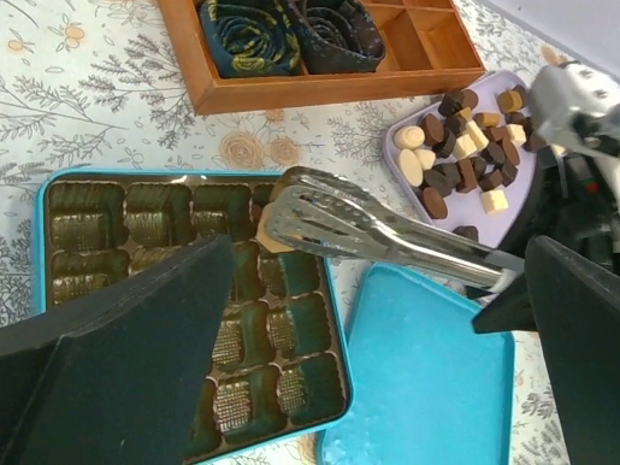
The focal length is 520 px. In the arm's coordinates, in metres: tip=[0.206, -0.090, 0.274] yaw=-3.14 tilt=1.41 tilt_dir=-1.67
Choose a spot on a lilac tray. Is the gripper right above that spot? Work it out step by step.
Lilac tray: pixel (468, 215)
Going straight down, the gripper lands at: (168, 369)
Error right in the image ≈ 0.282 m
Error up in the image ≈ 0.190 m
Image right, in the arm's axes = (cos(yaw), sin(yaw)) = (cos(-3.14), sin(-3.14)) = (-1.000, -0.002)
Image up, in the arm's axes = (-sin(yaw), cos(yaw)) = (0.002, -1.000)
Move = error right × image right + error up × image up = 0.282 × (-1.000, -0.002) + 0.190 × (0.002, -1.000) = (-0.282, -0.191) m
Goal = tip + move = (0.206, -0.090) + (-0.282, -0.191) = (-0.076, -0.281) m
Distance to move = √((-0.282)² + (-0.191)²) = 0.341 m
Lined up (within 0.02 m)? 0.341 ≥ 0.02, so no
